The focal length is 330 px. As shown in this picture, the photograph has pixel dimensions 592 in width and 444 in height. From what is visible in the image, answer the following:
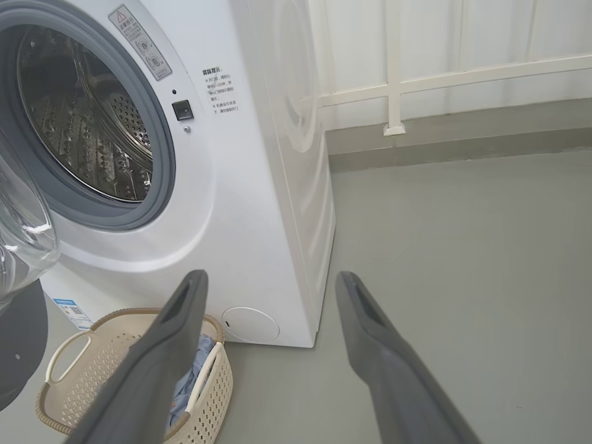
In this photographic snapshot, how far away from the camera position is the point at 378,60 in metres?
1.075

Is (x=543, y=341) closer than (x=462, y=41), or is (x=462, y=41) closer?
(x=543, y=341)

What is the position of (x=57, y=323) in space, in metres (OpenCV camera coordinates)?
(-0.616, 0.263, 0.763)

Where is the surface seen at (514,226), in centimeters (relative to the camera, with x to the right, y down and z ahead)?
(49.3, 1.1, 78.1)

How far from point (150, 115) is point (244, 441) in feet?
1.616

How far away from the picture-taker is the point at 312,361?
58.0 centimetres

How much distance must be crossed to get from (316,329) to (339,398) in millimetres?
113

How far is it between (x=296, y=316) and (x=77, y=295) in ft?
1.521

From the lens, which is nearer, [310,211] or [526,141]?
[310,211]

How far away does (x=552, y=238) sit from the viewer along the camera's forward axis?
0.728 metres

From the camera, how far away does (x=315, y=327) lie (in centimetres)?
57.0

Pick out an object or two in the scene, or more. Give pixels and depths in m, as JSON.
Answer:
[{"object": "grey floor", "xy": [499, 287], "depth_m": 0.647}, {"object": "grey-blue gasket", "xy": [162, 187], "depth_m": 0.441}]

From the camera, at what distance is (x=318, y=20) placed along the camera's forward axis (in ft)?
3.353

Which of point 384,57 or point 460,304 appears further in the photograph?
point 384,57

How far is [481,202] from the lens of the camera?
879 mm

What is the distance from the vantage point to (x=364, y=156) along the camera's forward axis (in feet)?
3.628

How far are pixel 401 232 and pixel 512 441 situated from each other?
0.478 metres

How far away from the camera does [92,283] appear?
0.587 meters
